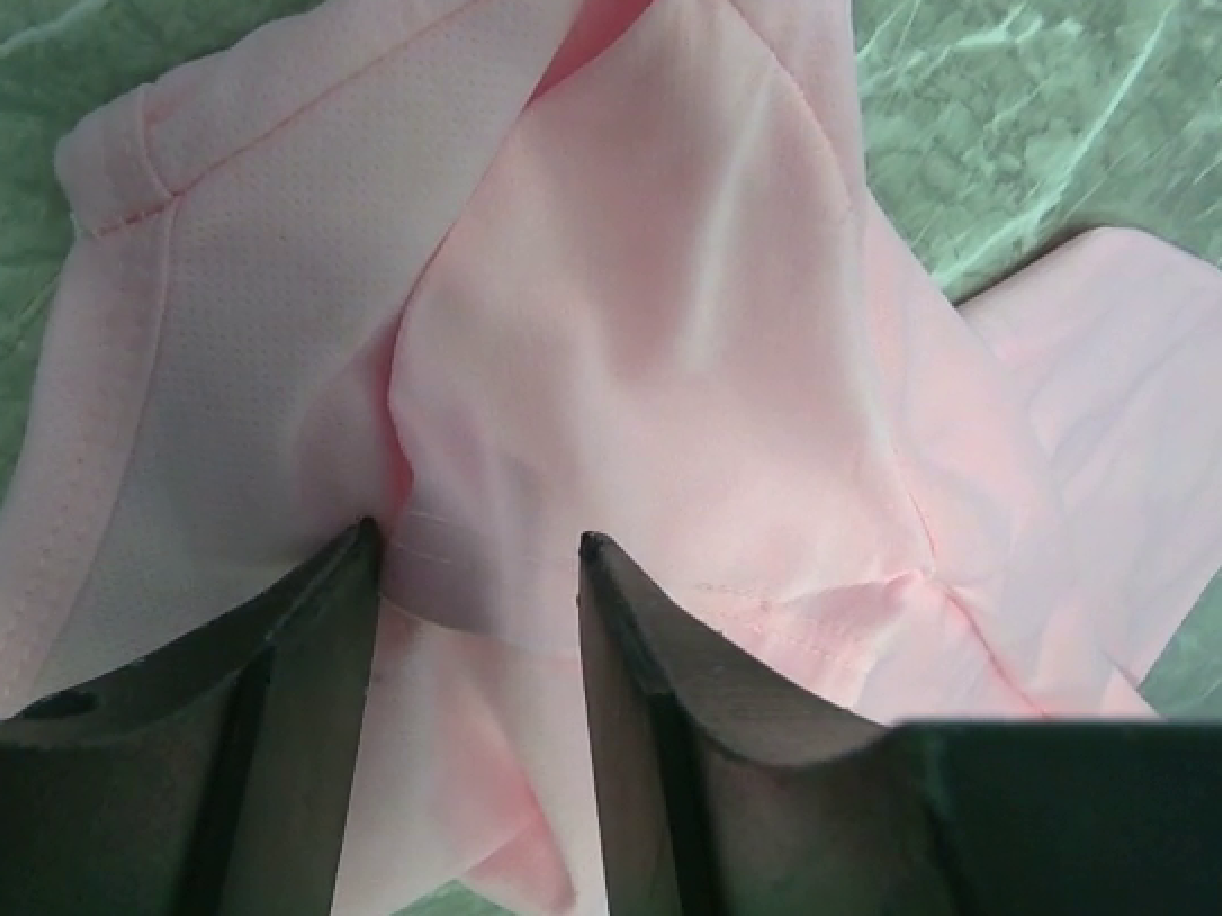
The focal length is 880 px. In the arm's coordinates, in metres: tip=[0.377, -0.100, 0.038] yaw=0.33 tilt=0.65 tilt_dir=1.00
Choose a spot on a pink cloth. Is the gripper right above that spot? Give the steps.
Pink cloth: pixel (507, 257)
Spot straight below the gripper: (444, 514)
Offset right in the picture ≈ 0.016 m
Offset up in the picture ≈ 0.044 m
Picture right, in the arm's axes = (cos(yaw), sin(yaw)) = (cos(0.33), sin(0.33)) = (0.946, 0.324)
Picture up, in the arm's axes = (-sin(yaw), cos(yaw)) = (-0.324, 0.946)
Move = offset right · picture right + offset up · picture up = 0.016 · (0.946, 0.324) + 0.044 · (-0.324, 0.946) = (0.001, 0.047) m
Target = tip + move = (0.377, -0.100) + (0.001, 0.047) = (0.378, -0.053) m
Distance to move = √(0.001² + 0.047²) = 0.047 m
Lined up (within 0.02 m)? 0.047 ≥ 0.02, so no
